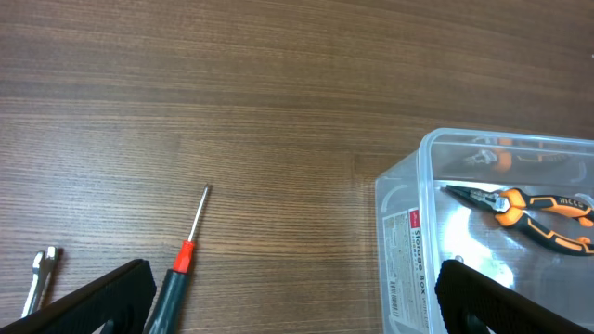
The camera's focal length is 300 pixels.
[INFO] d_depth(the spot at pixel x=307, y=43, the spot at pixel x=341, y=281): 6.1 cm
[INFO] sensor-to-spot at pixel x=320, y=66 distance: 32.0 cm
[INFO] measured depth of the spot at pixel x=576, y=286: 31.0 cm
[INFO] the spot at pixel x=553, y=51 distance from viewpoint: 40.2 cm
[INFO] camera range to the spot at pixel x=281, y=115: 29.6 cm
